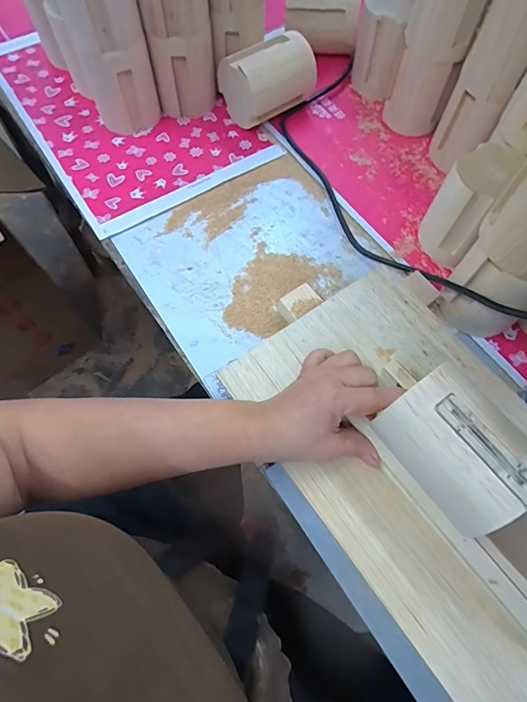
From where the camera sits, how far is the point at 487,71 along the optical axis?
0.42 meters

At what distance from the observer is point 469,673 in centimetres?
28.8

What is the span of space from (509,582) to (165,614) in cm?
25.2

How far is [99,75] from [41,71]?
0.18 metres

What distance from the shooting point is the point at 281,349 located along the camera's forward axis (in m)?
0.39

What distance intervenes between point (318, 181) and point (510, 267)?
0.876 feet

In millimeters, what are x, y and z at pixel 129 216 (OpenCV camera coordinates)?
(-158, -159, 480)

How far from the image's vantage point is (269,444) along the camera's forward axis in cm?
30.4

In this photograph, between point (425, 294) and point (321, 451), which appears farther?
point (425, 294)

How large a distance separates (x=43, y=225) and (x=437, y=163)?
1.19 metres

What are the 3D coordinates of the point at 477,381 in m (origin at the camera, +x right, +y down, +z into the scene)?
(0.198, 0.028, 0.377)

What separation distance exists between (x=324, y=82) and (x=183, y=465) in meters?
0.57

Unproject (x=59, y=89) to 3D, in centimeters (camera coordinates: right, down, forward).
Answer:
(-28.9, -37.0, 57.7)

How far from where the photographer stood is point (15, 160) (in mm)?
910

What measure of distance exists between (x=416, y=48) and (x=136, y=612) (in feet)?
1.91

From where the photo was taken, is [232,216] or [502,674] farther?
[232,216]

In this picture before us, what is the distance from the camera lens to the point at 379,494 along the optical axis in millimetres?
334

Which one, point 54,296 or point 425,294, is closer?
point 425,294

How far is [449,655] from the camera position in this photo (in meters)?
0.29

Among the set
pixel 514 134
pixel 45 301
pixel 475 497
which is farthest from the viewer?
pixel 45 301

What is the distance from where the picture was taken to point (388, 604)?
1.001 ft

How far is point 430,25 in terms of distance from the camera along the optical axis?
429mm

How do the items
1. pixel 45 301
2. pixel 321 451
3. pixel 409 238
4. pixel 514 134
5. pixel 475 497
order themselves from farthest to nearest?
1. pixel 45 301
2. pixel 409 238
3. pixel 514 134
4. pixel 321 451
5. pixel 475 497
